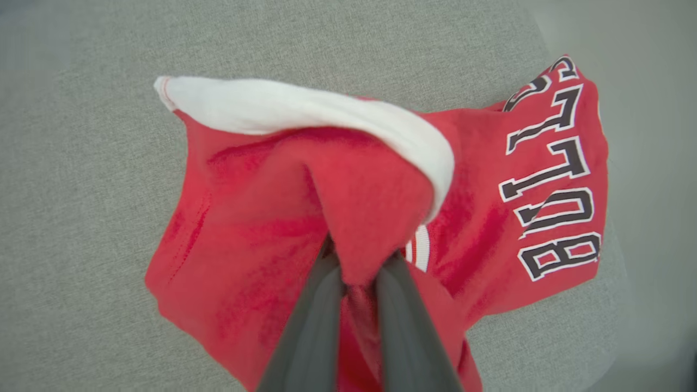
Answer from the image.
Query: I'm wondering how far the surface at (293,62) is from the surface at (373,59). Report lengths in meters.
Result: Approx. 0.062 m.
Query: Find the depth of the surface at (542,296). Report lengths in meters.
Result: Approx. 0.192 m.
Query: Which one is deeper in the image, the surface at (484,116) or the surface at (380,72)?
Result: The surface at (380,72).
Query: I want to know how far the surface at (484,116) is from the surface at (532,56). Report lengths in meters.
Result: Approx. 0.098 m.
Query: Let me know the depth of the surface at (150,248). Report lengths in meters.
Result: Approx. 0.188 m.
